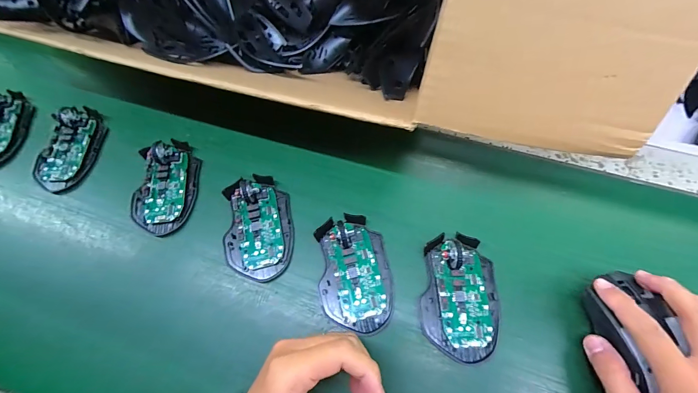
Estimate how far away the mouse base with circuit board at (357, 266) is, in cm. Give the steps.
Edge pixels: (349, 213), (359, 334)
Real size ≈ 12.0 cm
Apparent size = √((359 − 349)² + (334 − 213)²) = 121 px
Focal length ≈ 320 px
Distance = focal length × real size / apparent size = 320 × 12.0 / 121 = 31.7 cm
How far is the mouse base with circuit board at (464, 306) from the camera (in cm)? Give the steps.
Edge pixels: (458, 232), (458, 361)
Real size ≈ 12.2 cm
Apparent size = 361 − 232 = 129 px
Distance = focal length × real size / apparent size = 320 × 12.2 / 129 = 30.3 cm
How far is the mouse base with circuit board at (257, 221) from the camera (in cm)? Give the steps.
Edge pixels: (257, 174), (259, 282)
Real size ≈ 11.5 cm
Apparent size = √((259 − 257)² + (282 − 174)²) = 108 px
Distance = focal length × real size / apparent size = 320 × 11.5 / 108 = 34.1 cm
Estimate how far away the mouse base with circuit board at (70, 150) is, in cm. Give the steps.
Edge pixels: (86, 106), (55, 194)
Real size ≈ 11.5 cm
Apparent size = √((86 − 55)² + (194 − 106)²) = 93 px
Distance = focal length × real size / apparent size = 320 × 11.5 / 93 = 39.6 cm
